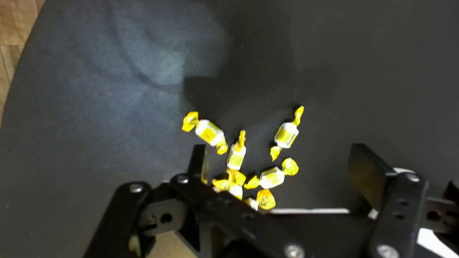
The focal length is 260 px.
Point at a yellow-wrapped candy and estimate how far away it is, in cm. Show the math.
Pixel: (209, 133)
Edge pixels: (184, 117), (227, 145)
Apparent size = √((227 - 184)² + (145 - 117)²) = 51 px
Real size ≈ 5.1 cm
Distance = focal length × real size / apparent size = 260 × 5.1 / 51 = 26.0 cm
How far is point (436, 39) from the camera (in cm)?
25.4
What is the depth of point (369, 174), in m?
0.14
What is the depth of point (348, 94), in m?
0.26
